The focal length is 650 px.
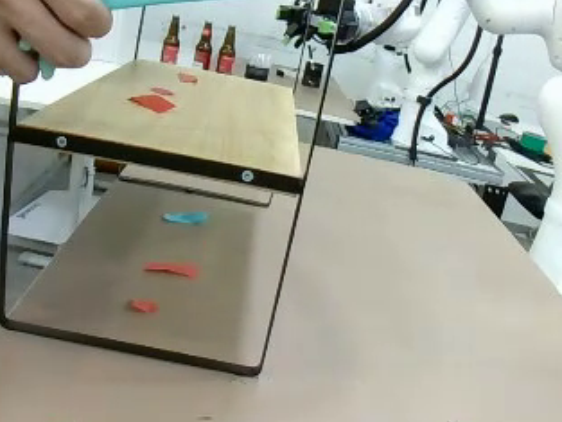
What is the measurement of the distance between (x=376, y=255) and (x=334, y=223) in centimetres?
9.7

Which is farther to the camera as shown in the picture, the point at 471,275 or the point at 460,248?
the point at 460,248

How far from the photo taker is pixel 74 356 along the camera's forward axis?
0.456 metres

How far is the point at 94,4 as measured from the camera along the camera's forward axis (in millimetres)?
271

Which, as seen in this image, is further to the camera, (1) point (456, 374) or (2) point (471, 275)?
(2) point (471, 275)

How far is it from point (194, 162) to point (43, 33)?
0.172 m

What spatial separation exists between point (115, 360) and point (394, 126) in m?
1.980

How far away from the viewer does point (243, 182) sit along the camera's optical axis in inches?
17.06

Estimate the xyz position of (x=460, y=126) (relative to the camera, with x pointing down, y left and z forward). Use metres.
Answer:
(-0.359, -0.754, 2.664)

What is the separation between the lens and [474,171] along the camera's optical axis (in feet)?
7.412

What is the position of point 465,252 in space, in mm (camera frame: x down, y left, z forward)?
(54, -251, 860)

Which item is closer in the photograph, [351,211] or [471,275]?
[471,275]

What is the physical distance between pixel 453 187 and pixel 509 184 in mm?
1253

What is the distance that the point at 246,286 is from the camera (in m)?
0.629

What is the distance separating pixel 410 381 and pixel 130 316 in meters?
0.240

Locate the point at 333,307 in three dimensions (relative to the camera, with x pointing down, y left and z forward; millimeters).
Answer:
(93, -51, 623)

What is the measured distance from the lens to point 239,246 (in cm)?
71.4

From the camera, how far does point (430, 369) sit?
1.811ft

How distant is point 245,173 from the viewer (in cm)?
43.2

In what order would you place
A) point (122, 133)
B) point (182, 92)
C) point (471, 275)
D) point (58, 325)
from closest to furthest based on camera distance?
1. point (122, 133)
2. point (58, 325)
3. point (182, 92)
4. point (471, 275)

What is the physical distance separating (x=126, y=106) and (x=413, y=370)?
12.92 inches

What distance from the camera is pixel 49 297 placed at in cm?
53.0

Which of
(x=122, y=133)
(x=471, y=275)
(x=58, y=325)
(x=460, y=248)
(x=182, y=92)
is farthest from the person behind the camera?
(x=460, y=248)
